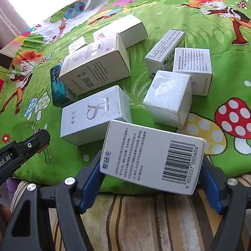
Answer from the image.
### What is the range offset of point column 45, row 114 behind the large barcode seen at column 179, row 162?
0.166 m

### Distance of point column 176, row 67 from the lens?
0.130 m

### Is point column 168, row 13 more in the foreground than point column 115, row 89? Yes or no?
no

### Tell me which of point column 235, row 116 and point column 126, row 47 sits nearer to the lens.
point column 235, row 116

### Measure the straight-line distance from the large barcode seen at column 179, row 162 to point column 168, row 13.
0.331 m

